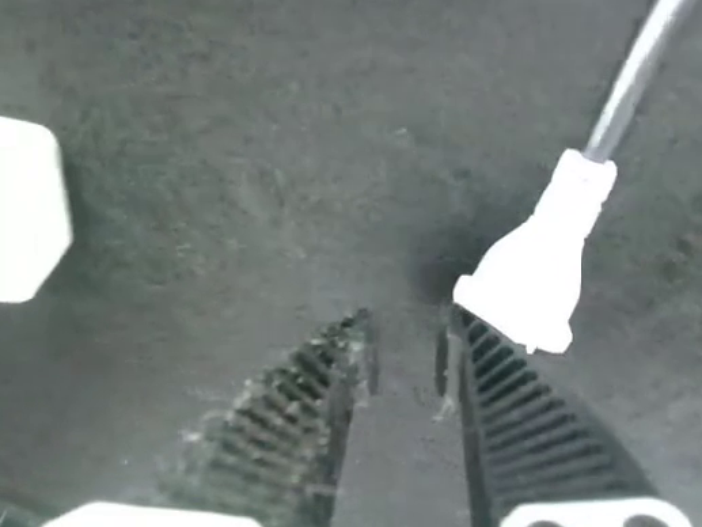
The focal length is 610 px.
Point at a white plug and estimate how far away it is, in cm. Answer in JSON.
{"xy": [545, 262], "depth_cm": 11.9}
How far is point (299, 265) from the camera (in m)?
0.126
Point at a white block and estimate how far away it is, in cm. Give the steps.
Pixel: (22, 208)
Endpoints: (33, 124), (33, 296)
Apparent size = 296 − 124 = 172 px
True size ≈ 3.2 cm
Depth = focal length × true size / apparent size = 610 × 3.2 / 172 = 11.3 cm
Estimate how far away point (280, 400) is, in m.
0.098
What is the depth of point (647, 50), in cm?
9.8
